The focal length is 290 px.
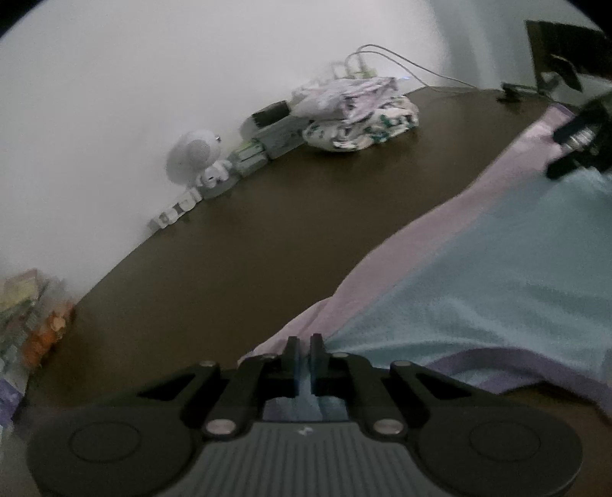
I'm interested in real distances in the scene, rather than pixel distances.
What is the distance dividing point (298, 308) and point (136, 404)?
153 mm

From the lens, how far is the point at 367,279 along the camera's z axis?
0.183m

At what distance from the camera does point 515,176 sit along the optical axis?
7.60 inches

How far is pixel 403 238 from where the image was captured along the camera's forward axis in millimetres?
192

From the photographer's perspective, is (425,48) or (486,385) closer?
(486,385)

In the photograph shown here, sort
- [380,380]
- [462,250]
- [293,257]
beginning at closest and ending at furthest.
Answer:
[380,380] → [462,250] → [293,257]

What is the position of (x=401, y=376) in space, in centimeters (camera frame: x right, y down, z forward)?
(3.0, 3.2, 8.5)

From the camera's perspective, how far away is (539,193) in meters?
0.171

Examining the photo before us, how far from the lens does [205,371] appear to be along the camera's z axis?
8.9 centimetres

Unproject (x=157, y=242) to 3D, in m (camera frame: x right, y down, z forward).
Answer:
(-0.272, -0.062, 0.469)

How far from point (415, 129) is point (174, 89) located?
0.440 m

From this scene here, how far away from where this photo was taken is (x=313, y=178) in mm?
364

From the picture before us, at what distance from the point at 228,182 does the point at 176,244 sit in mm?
158

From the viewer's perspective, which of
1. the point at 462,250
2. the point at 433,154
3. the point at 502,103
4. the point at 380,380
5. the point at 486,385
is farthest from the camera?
the point at 502,103

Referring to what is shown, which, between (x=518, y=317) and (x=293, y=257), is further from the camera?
(x=293, y=257)

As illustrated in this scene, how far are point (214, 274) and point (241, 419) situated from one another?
0.825 feet

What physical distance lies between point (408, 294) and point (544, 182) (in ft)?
0.570

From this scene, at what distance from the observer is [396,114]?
35.0 centimetres

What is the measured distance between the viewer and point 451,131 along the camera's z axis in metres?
0.318

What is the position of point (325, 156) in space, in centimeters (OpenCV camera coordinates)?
(2.8, -18.0, 40.6)

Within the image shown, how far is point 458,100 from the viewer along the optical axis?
40.7cm

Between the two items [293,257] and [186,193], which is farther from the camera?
[186,193]

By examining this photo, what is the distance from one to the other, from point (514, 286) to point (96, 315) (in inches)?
21.44
